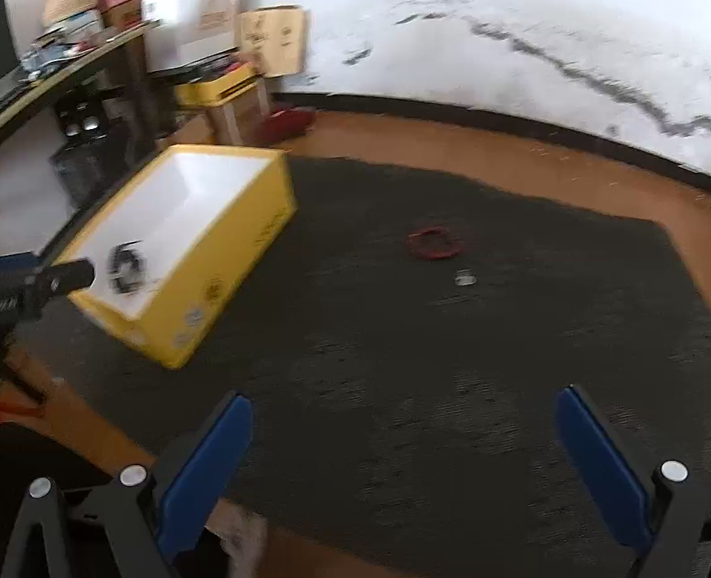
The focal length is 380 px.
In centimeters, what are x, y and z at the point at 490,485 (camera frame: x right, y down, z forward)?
(12.2, 18.7, 31.0)

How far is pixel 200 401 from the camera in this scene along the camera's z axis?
0.399 meters

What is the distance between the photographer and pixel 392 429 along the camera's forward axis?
36.1cm

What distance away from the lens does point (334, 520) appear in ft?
1.006

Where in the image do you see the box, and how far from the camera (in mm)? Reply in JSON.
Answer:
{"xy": [217, 266], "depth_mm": 455}

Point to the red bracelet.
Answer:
(435, 243)

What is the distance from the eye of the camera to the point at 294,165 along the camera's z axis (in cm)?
68.9

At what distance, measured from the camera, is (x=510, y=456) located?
1.066ft

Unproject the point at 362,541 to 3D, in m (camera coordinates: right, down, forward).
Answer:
(-0.001, 0.228, 0.292)

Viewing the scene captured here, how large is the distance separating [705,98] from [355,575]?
2.069m

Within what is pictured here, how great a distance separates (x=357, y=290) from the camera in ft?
1.571

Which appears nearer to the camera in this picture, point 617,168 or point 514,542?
point 514,542

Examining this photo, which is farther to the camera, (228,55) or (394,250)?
(228,55)

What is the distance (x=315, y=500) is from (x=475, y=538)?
15.2 cm

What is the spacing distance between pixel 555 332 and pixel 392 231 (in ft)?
0.870

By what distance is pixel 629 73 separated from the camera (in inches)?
42.87

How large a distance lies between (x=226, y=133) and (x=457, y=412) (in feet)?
5.104

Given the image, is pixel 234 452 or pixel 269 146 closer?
pixel 234 452

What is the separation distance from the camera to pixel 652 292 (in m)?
0.423
